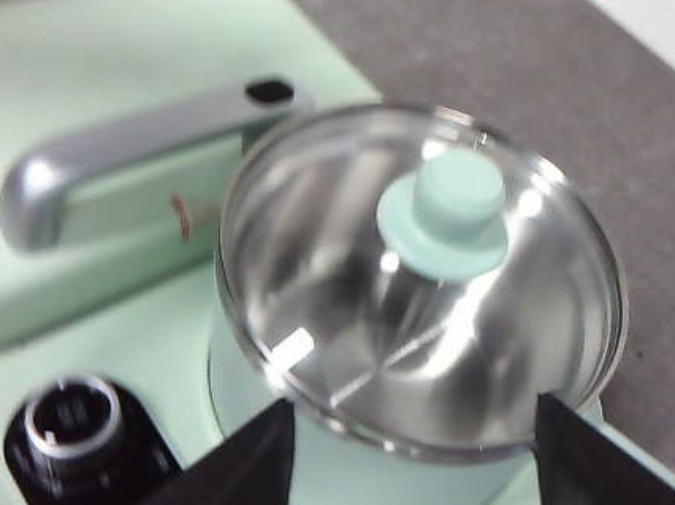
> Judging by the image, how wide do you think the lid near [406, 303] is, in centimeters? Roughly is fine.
15 cm
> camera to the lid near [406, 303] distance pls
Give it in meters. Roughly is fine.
0.35 m
